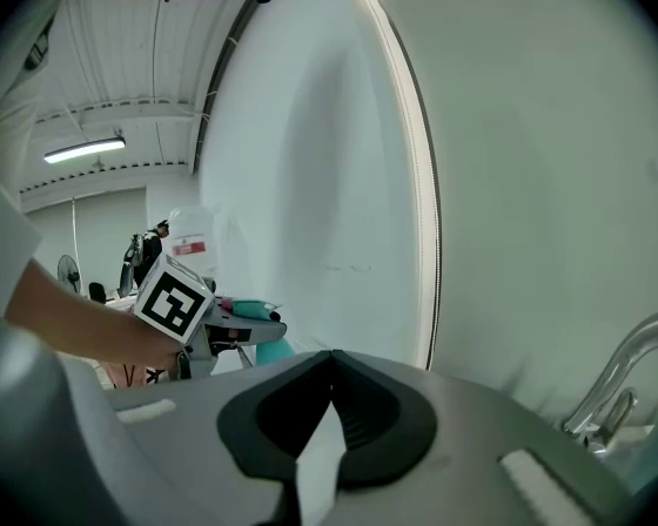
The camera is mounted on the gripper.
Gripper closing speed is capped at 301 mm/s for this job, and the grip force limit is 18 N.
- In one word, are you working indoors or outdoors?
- Indoors
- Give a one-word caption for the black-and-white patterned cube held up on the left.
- Marker
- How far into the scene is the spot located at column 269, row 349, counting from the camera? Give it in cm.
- Maybe 25.3 cm.
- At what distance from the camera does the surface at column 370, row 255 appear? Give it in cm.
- That's 27.0 cm.
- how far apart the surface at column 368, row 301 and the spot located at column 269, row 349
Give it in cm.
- About 17.6 cm.
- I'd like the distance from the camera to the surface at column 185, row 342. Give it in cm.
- That's 15.7 cm.
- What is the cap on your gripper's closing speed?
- 301 mm/s
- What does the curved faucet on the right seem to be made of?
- Shiny metal, perhaps chrome
